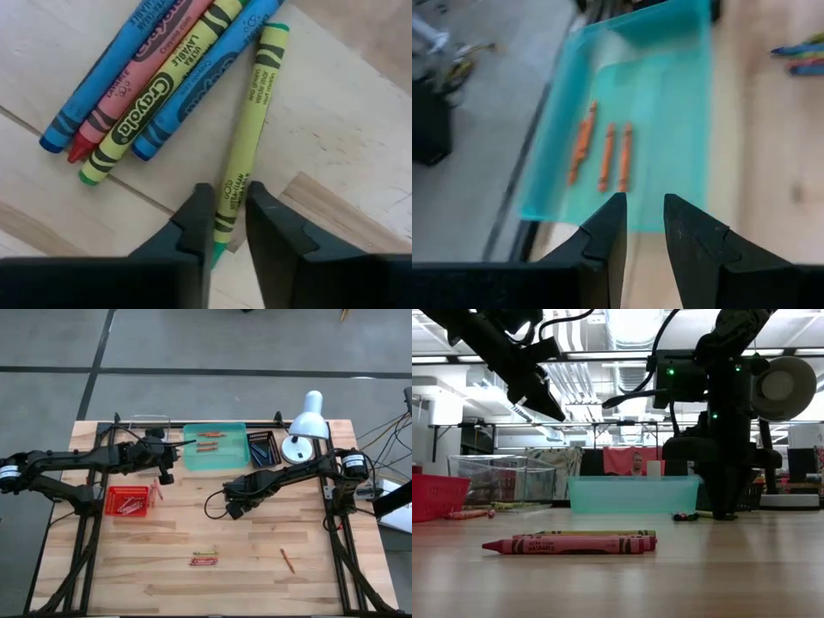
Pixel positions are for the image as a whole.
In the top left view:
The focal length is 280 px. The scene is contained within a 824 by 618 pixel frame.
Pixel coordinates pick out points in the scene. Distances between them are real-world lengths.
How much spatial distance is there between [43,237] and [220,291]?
7.7cm

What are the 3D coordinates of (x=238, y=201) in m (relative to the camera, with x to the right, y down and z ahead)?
(0.012, 0.017, 0.104)

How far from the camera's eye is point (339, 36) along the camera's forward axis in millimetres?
95

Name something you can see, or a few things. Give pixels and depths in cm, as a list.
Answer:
- single yellow-green crayon [249,129]: 9.7 cm

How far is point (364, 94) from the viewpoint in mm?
100

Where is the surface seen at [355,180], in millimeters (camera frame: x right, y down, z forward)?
(59, 10, 110)

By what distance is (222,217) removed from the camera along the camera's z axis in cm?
10.5

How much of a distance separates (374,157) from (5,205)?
0.14m

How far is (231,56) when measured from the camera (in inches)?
3.52

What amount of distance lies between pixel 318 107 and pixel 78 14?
0.291ft

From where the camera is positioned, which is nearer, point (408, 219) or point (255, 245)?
point (255, 245)

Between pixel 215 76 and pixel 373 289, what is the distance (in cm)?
7.1

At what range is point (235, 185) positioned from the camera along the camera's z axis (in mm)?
102

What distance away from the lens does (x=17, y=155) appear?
0.340 feet

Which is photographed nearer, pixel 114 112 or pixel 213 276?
pixel 114 112

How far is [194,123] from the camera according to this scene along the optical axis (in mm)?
101

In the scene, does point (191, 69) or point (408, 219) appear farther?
point (408, 219)

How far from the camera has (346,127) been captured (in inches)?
4.08
